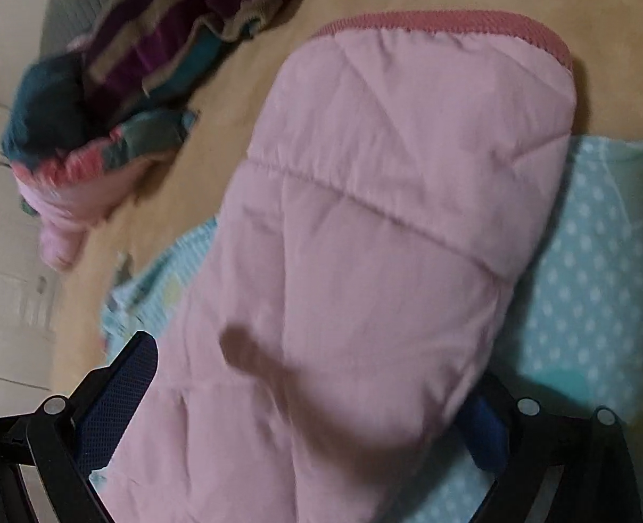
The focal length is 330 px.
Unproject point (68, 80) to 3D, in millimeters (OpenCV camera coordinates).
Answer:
(-323, -233, 278)

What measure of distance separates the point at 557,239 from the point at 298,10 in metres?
0.270

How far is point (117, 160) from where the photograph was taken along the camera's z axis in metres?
0.289

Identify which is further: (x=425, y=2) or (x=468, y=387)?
(x=425, y=2)

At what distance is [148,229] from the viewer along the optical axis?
1.062ft

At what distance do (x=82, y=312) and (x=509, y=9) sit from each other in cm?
88.3

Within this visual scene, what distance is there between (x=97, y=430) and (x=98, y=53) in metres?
0.440

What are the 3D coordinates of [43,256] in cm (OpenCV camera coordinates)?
(-112.1, -0.3, 97.4)

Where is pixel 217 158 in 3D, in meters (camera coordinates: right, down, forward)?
(-0.079, -0.079, 0.235)

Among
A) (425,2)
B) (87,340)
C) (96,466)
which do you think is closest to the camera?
(96,466)

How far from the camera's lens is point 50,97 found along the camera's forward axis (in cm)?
26.1

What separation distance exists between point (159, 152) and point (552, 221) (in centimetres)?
35.3

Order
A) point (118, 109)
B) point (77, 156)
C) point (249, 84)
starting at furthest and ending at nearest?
point (118, 109) > point (77, 156) > point (249, 84)

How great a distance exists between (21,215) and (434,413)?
8.646 feet

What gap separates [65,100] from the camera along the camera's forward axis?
0.907ft

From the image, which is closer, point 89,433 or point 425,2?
point 89,433

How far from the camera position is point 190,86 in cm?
33.6

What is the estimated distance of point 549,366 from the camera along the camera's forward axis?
0.225 feet

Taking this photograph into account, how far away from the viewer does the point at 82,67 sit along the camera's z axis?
0.289m

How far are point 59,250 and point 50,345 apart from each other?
4.805 feet

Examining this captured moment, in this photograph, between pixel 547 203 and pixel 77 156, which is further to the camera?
pixel 77 156

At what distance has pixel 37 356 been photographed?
5.321 feet

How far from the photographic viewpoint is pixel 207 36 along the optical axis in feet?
0.902
